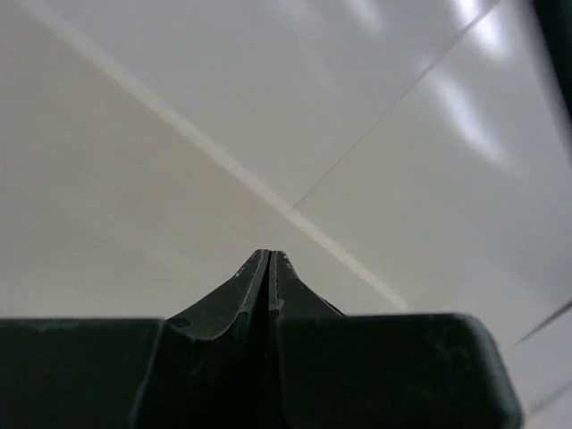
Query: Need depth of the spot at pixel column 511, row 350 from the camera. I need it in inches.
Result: 49.6 in
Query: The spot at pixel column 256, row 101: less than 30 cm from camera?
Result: No
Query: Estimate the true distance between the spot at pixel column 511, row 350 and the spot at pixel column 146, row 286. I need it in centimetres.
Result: 129.3 cm
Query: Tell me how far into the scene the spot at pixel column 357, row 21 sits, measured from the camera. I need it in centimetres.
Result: 61.1 cm
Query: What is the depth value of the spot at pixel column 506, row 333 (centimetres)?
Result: 120.0 cm
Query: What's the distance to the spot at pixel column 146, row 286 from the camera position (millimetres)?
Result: 734 mm
